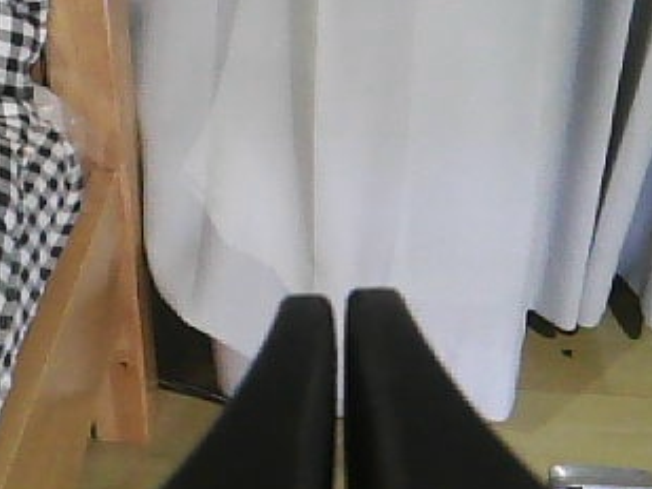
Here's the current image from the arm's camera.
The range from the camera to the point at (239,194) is one thousand thirty-six millimetres.
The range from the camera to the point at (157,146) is one thousand nineteen millimetres.
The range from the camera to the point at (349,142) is nine hundred eighty-five millimetres.
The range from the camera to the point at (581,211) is one thousand two hundred thirty-one millimetres.
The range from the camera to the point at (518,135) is one thousand ten millimetres.
